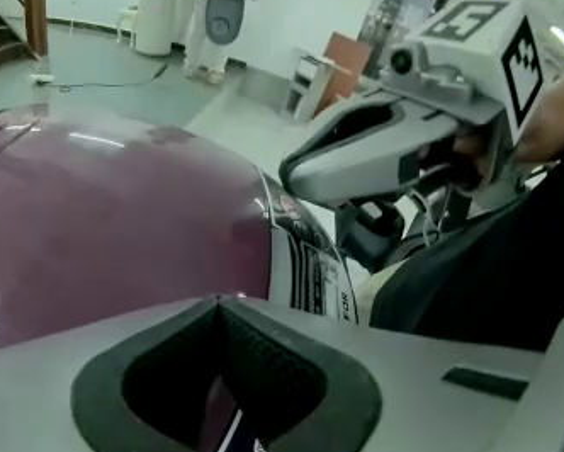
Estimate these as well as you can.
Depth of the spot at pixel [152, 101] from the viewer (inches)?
59.5
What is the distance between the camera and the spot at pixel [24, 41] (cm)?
116.5
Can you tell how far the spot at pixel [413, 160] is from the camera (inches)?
5.8
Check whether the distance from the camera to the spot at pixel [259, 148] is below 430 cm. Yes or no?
Yes
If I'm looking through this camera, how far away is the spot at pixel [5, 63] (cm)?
107.0
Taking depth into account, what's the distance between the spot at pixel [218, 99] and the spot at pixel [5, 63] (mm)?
2001
